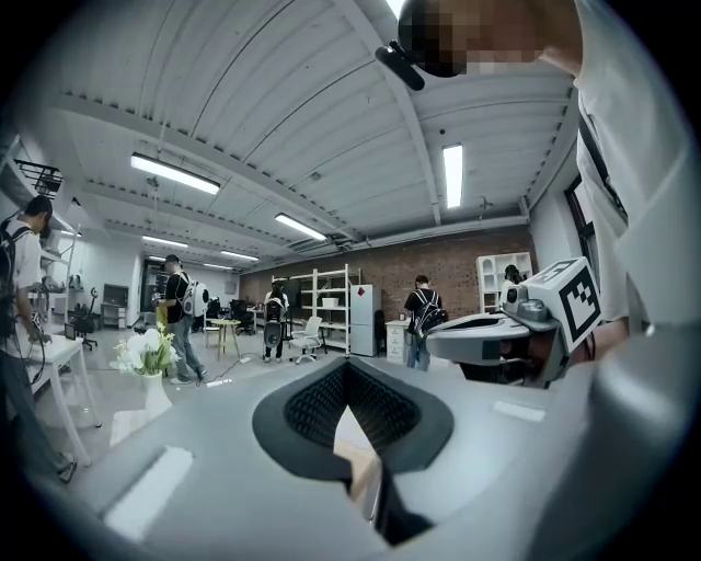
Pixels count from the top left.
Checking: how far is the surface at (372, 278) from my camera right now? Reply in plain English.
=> 401 centimetres or so.
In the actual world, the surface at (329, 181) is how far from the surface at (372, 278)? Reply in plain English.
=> Somewhere around 247 centimetres.
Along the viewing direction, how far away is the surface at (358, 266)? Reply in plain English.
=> Its depth is about 427 centimetres.
